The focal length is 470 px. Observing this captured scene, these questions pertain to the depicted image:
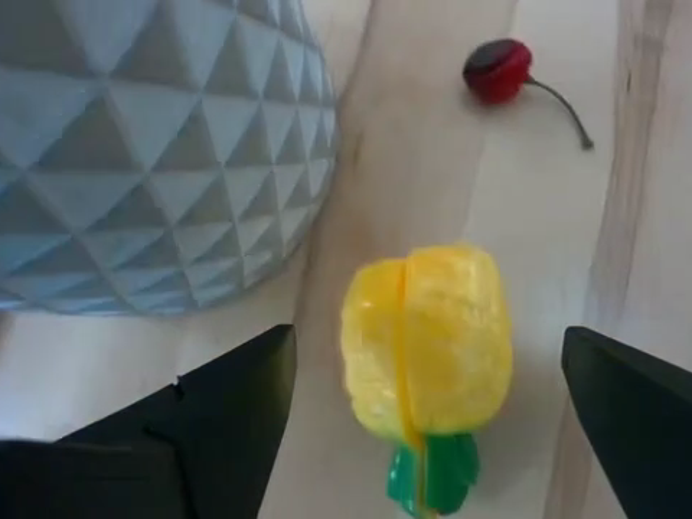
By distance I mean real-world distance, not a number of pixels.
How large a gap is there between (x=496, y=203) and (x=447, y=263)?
2.05 inches

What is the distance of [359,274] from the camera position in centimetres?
13.3

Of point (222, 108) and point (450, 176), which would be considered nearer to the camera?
point (222, 108)

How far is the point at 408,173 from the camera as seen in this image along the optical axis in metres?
0.167

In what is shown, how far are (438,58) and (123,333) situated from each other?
0.156 m

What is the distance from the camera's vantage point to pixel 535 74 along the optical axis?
0.163 meters

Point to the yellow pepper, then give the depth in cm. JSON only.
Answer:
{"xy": [426, 353], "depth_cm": 11.4}

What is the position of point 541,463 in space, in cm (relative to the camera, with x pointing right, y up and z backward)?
(6.2, -6.5, -14.2)

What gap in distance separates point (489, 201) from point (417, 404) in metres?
0.078

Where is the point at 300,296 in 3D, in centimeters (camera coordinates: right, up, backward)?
(-1.6, -1.3, -16.8)

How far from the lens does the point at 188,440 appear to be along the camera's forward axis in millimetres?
62

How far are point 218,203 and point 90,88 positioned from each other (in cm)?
4.4

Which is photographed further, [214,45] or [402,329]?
[402,329]

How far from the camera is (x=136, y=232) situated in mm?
98

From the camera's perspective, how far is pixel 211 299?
0.514 ft

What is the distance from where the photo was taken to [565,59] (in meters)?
0.162

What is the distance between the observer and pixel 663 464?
69 mm

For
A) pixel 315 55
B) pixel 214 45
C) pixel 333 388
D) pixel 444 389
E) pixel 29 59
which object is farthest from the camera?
pixel 333 388

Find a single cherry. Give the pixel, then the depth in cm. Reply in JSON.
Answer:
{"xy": [499, 71], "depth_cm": 15.1}
